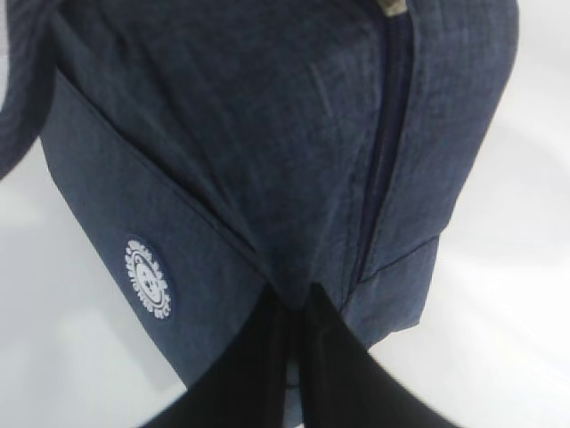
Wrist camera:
(1) Looking at this photo, is the point at [62, 290] or the point at [242, 354] farther from where the picture was taken?
Solution: the point at [62, 290]
(2) which is deeper the point at [334, 364] or the point at [514, 212]
Solution: the point at [514, 212]
(3) Is the point at [481, 410] nearer the camera than the point at [473, 208], or is it the reverse?
Solution: the point at [481, 410]
(4) In this picture, how far from the camera is the point at [196, 404]?
Solution: approx. 0.067 m
(5) dist the point at [196, 404] to the point at [514, 212]?
Solution: approx. 0.270 m
(6) Distance, the point at [242, 354] to the point at [62, 290]?
Solution: approx. 0.181 m
